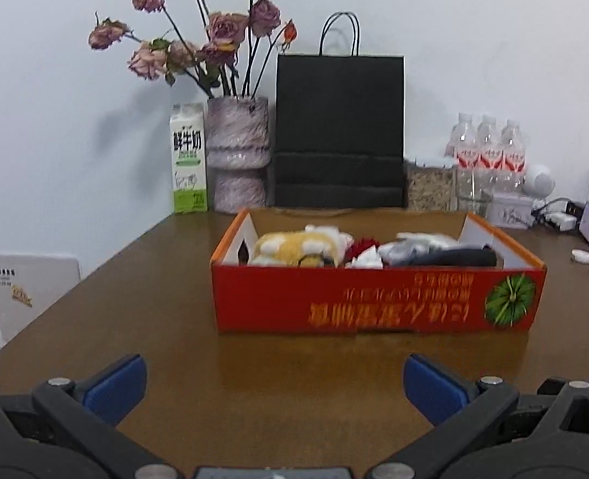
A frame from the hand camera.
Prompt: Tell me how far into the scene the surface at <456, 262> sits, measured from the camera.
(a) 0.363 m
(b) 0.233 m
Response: a

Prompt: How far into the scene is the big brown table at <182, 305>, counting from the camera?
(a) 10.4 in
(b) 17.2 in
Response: b

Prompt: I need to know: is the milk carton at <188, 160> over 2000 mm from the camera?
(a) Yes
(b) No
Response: b

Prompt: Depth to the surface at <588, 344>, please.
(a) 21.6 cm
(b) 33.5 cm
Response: b

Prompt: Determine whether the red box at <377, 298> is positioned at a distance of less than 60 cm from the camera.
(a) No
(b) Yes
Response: b

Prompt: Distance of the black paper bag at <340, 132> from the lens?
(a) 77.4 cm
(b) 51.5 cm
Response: a

